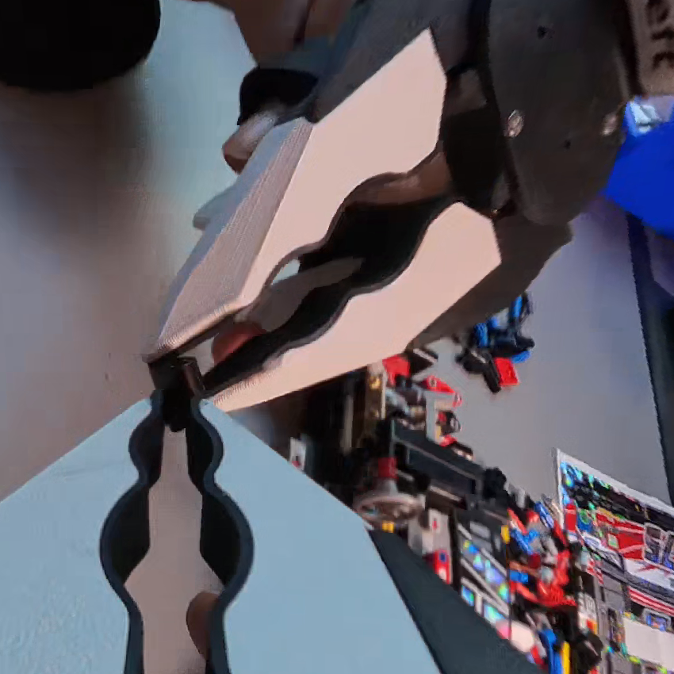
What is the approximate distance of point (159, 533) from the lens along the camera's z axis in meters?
0.213

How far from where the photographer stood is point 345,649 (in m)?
0.072

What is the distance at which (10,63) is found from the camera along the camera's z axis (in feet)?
0.848

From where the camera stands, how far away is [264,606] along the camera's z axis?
77 mm

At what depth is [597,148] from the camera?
0.222 metres

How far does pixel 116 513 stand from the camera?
8.9cm
